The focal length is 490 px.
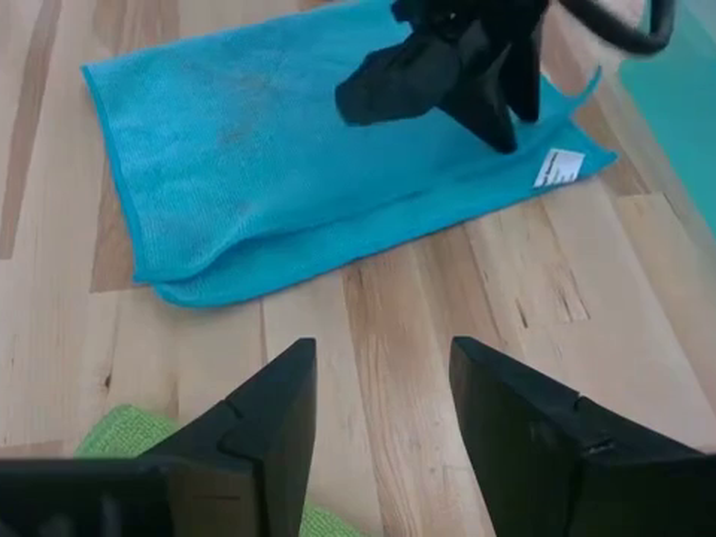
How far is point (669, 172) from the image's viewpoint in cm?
32.6

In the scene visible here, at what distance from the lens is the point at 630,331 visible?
0.268 m

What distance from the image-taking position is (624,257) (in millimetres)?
291

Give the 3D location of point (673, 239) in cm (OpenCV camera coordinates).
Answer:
(19.1, -1.8, 30.0)

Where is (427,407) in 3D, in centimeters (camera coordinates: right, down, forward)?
(3.4, 6.8, 23.7)

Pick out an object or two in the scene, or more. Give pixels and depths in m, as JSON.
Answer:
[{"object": "sky-blue microfiber cloth towel", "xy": [293, 142], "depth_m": 0.301}]

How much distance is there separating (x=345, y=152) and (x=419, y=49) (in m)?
0.095

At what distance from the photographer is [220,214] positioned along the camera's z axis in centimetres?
27.0

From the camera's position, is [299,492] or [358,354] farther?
[358,354]

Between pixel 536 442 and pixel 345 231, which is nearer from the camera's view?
pixel 536 442

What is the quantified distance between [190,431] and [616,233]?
0.980ft

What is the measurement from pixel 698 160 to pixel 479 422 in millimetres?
303

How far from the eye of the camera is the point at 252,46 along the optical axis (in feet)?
1.111

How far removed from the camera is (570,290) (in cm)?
27.6

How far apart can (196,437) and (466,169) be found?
0.275 m

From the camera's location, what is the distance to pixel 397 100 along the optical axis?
22.4 centimetres

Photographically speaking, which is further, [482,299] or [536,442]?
[482,299]

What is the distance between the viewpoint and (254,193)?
0.912ft
